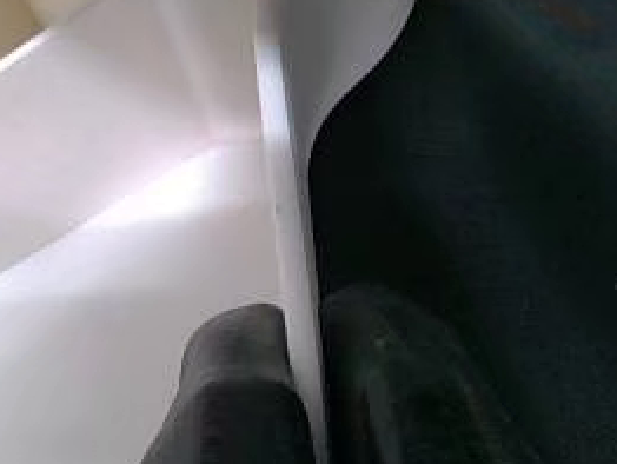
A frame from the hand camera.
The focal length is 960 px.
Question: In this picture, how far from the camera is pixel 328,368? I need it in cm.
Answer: 7.8 centimeters.

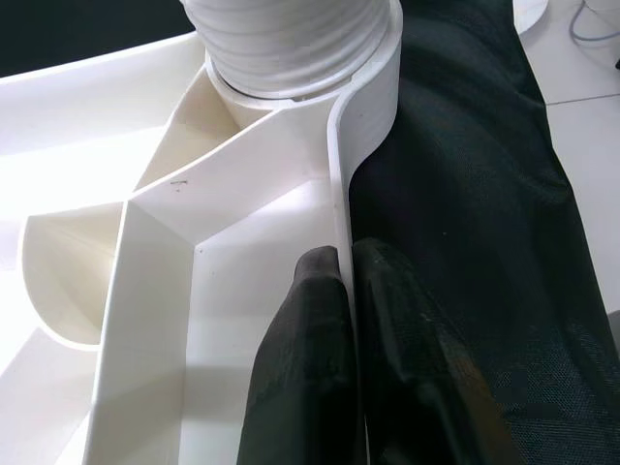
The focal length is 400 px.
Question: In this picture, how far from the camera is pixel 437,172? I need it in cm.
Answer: 12.9 centimeters.

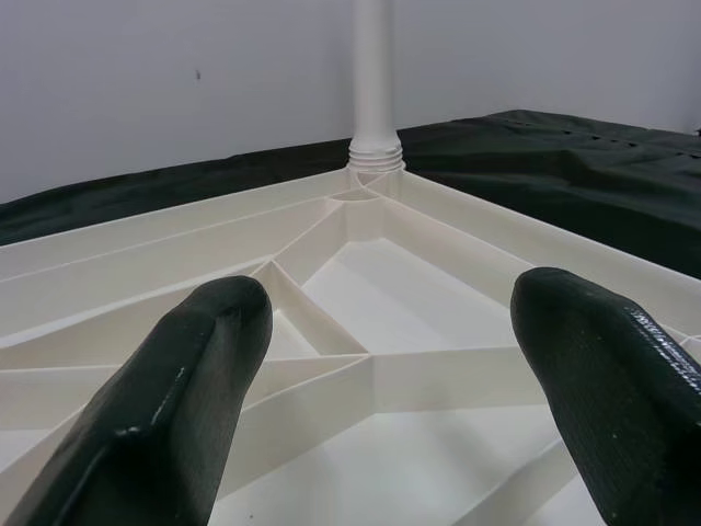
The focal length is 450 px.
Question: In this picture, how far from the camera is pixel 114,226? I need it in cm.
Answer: 28.6 centimeters.

